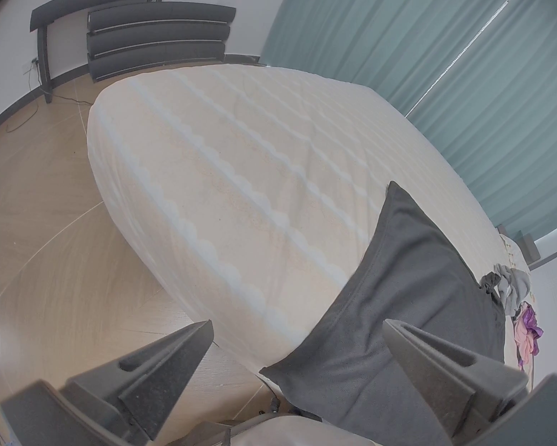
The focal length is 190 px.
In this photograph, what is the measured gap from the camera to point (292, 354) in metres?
0.143

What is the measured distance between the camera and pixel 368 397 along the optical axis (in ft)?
0.418

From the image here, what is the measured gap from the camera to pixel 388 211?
264 millimetres

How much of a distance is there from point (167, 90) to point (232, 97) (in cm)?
11.2

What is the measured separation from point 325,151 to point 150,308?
0.585 meters

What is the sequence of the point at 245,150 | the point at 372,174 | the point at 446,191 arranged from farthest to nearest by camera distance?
the point at 446,191, the point at 372,174, the point at 245,150

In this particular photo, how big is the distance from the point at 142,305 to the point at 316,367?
1.717ft

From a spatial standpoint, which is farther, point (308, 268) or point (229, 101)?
point (229, 101)

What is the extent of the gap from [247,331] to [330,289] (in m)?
0.091

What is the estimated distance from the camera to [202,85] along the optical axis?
0.926 feet

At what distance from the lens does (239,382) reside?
1.339 ft

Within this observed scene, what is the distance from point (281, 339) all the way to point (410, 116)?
1.753 m

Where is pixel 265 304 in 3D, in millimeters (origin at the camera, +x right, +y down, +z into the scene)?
(-12, 71, 153)

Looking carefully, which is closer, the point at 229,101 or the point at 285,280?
the point at 285,280

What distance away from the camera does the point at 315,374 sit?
0.137m

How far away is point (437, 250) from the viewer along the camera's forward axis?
0.889 feet

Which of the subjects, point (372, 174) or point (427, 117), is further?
point (427, 117)

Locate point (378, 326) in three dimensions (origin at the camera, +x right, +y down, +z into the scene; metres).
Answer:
(0.104, 0.110, 0.161)

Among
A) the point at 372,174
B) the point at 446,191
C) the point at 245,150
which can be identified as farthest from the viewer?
the point at 446,191

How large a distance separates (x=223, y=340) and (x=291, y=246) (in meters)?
0.163

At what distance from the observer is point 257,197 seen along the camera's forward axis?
0.200 meters

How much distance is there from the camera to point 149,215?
18.0 cm

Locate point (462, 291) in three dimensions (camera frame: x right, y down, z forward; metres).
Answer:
(0.368, 0.135, 0.248)
